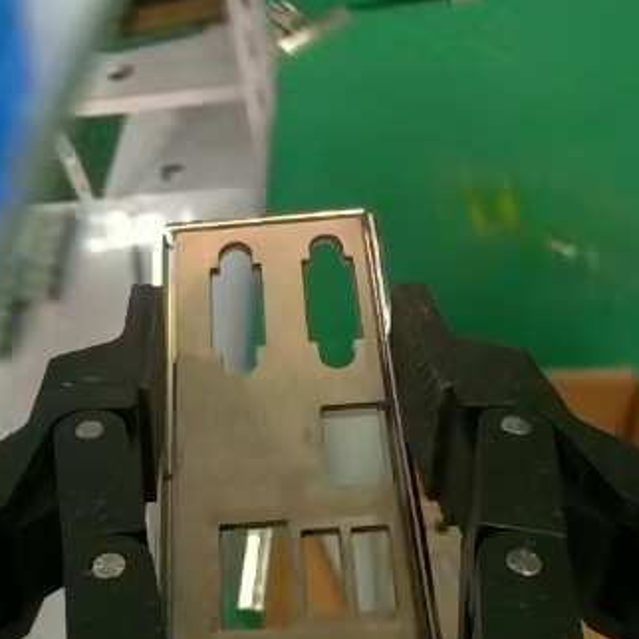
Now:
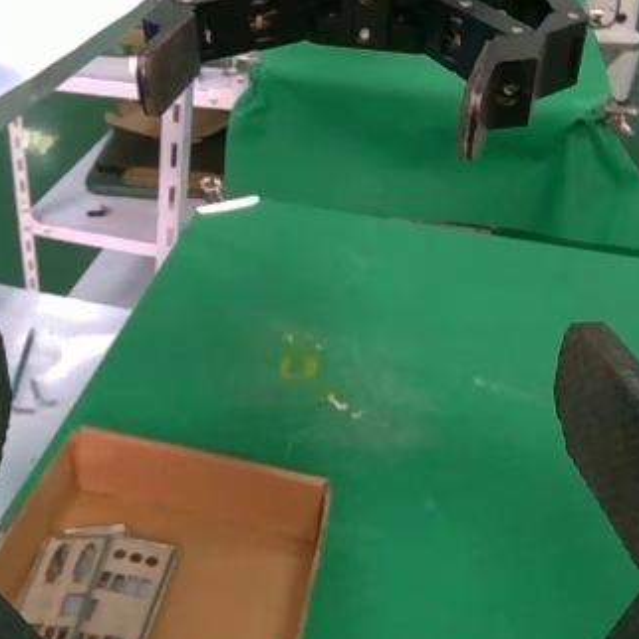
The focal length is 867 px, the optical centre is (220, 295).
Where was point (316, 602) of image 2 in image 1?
out of view
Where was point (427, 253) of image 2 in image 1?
[577, 19]
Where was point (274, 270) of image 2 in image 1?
[407, 98]
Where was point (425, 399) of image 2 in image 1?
out of view
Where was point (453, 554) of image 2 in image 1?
out of view
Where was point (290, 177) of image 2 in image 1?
out of view
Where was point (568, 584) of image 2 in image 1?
out of view
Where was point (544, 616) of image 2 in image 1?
out of view
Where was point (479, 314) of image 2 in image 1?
out of view
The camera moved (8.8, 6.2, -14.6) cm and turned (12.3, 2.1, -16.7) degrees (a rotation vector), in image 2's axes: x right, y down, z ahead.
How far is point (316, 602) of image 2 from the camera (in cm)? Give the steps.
Match in image 1: out of view, so can't triangulate
Estimated depth ≈ 54.4 cm
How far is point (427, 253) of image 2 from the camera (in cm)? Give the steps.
Match in image 1: (577, 19)
Lens distortion: small
Without the rotation = (577, 19) rotated by (-12.3, -2.1, 16.7) degrees = (565, 316)
Disparity in x = 565 - 427 = 138 px
Pixels from centre = 565 - 220 = 345 px
Depth = (focal length * move right - pixels from centre * move ahead) / disparity = (867 * 8.8 - 345 * (-14.6)) / 138 = (7629.6 - (-5037)) / 138 = 12666.6 / 138 = 91.8 cm
